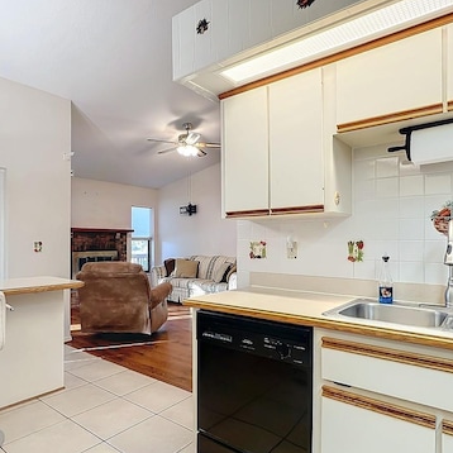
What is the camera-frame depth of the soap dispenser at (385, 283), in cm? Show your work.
Edges: (385, 255), (385, 304)
Physical size across the line of sight ≈ 26.2 cm
Apparent size = 304 - 255 = 49 px
Focal length ≈ 340 px
Distance = focal length × physical size / apparent size = 340 × 26.2 / 49 = 181.8 cm
